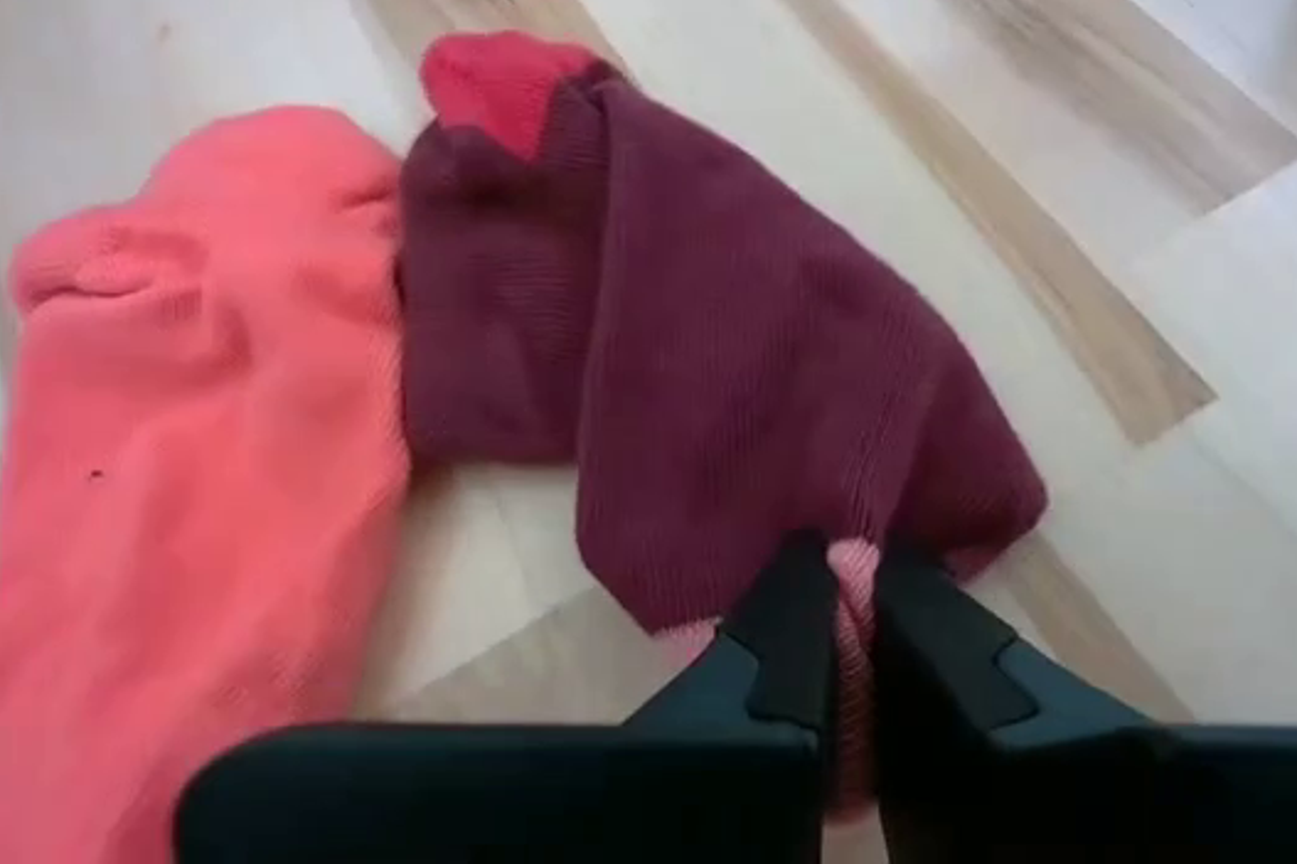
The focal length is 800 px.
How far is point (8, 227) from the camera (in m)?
0.165
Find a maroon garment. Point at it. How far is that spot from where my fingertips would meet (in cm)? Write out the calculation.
Where the fingertips would meet: pixel (841, 567), depth ≈ 11.0 cm
Maroon garment: pixel (665, 336), depth ≈ 11.7 cm
Ahead = object depth - fingertip depth = 11.7 - 11.0 = 0.7 cm
Right of the fingertips ≈ -2.5 cm
Down from the fingertips ≈ -3.3 cm
Distance = √(ahead² + right² + down²) = √(0.7² + (-2.5)² + (-3.3)²) = 4.2 cm
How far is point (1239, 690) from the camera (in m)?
0.104
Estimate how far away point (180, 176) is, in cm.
14.1
